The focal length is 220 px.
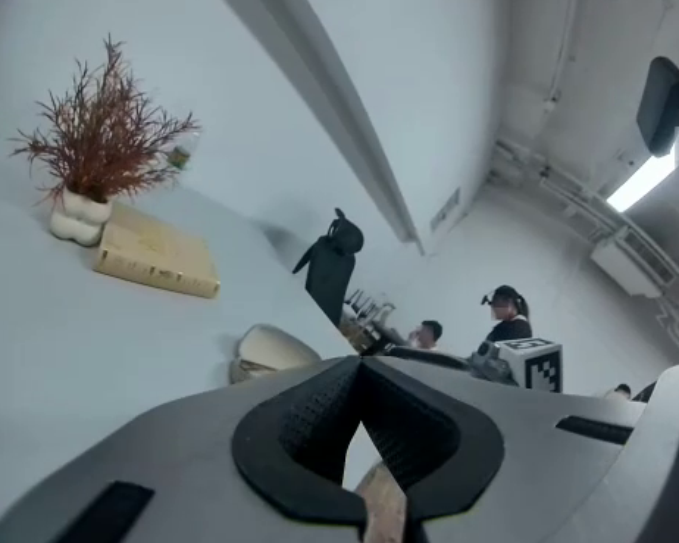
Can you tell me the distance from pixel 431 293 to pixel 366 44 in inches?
108.92

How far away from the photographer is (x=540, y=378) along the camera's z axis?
0.174 metres

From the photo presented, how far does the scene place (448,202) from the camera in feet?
7.286

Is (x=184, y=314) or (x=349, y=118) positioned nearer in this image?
(x=184, y=314)

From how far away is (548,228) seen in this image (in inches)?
88.84

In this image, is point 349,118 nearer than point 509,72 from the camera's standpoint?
Yes

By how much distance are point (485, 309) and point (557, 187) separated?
1.759 metres

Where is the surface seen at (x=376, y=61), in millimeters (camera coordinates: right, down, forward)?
(138, -841, 664)

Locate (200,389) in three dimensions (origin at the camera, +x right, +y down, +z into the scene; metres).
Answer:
(-0.185, 0.159, 0.260)

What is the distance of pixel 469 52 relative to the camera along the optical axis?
84.8cm

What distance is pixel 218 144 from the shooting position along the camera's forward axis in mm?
712

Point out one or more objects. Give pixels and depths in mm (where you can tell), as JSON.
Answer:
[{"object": "white pot", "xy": [80, 219]}, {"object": "case", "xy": [272, 352], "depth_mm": 374}, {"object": "flat wooden box", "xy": [156, 261], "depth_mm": 311}]

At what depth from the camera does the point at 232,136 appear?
72.3 centimetres

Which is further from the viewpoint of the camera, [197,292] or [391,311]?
[391,311]

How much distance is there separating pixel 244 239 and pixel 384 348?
0.934 meters

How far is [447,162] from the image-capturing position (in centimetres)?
159.8

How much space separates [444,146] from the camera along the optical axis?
1405 millimetres

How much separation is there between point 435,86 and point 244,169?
1114 millimetres
